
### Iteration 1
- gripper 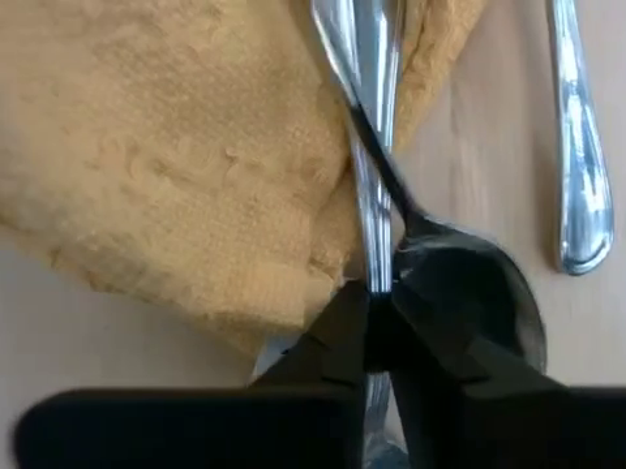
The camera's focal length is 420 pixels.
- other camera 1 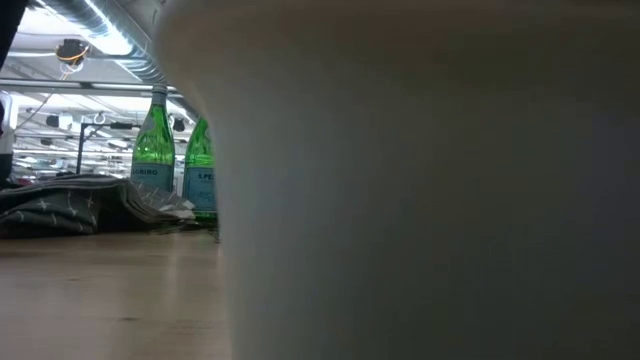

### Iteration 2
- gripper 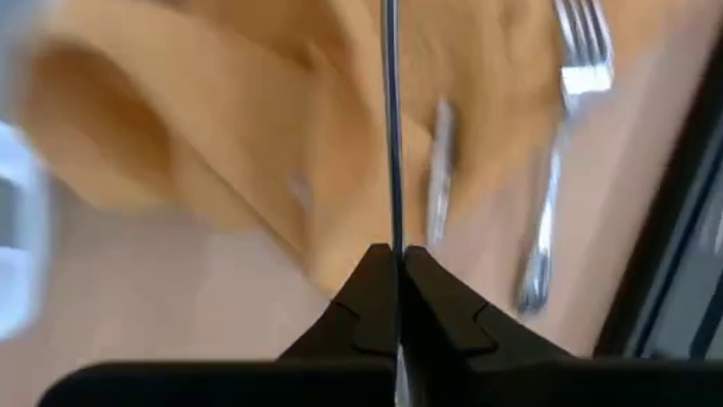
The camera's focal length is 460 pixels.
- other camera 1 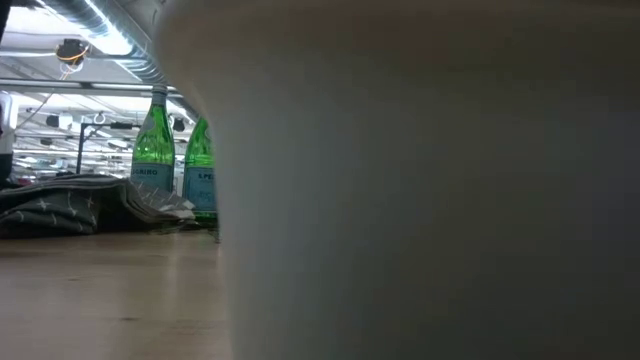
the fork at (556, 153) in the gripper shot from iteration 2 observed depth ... 25.4 centimeters
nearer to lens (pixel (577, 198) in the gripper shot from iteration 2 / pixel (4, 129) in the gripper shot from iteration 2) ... Pixel (4, 129) in the gripper shot from iteration 2
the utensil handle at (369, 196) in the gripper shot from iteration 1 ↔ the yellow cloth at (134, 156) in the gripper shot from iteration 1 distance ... 5.2 centimeters
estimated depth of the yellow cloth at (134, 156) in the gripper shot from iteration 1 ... 8.4 centimeters
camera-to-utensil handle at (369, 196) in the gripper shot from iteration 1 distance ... 10.2 centimeters
